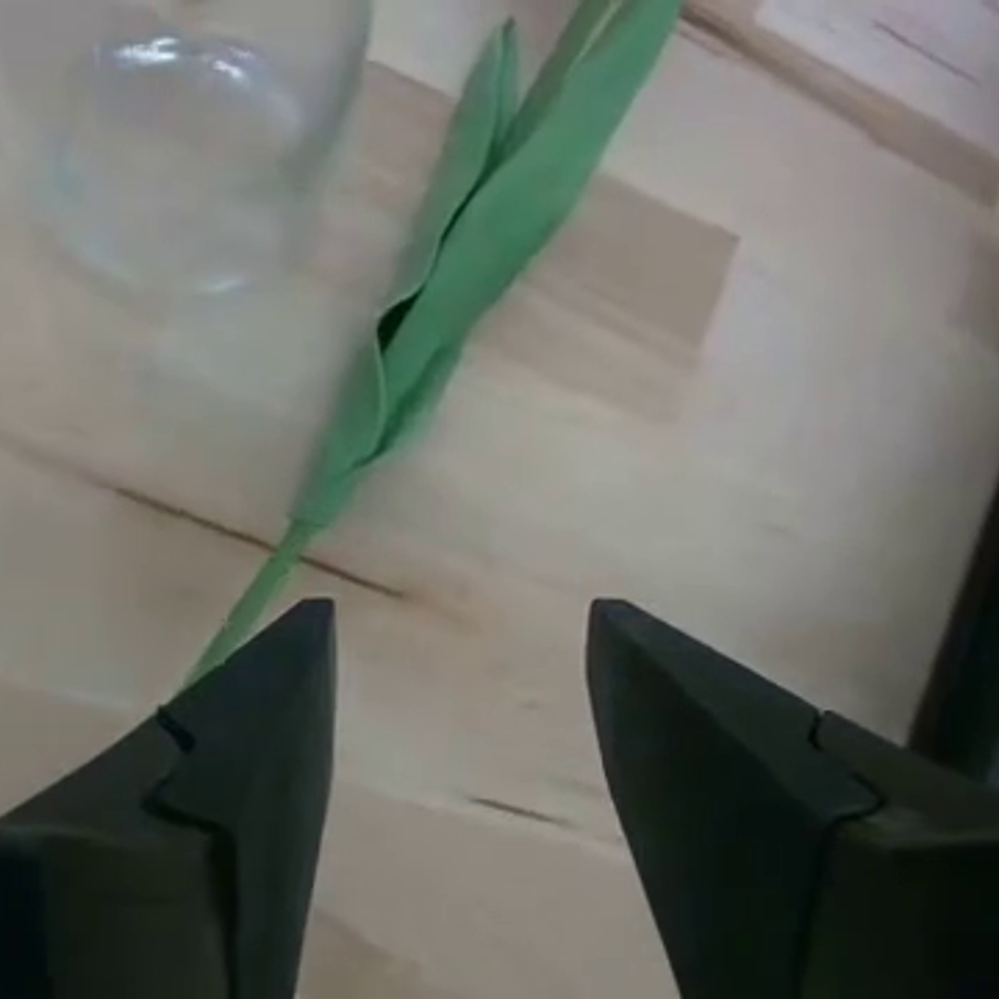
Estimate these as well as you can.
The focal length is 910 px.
Query: Determine the left-right offset of the vase at pixel (176, 126) from the fingertips. Roughly is fine.
Result: Approximately 0.05m to the left.
Query: Seen from my wrist camera, is the vase at pixel (176, 126) above or below my line, and how far? Roughly is fine.
Result: 0.06m up relative to the gripper axis.
Query: How far past the fingertips, in the pointing direction, is the vase at pixel (176, 126)? Roughly is fine.
Result: Something like 0.08m.
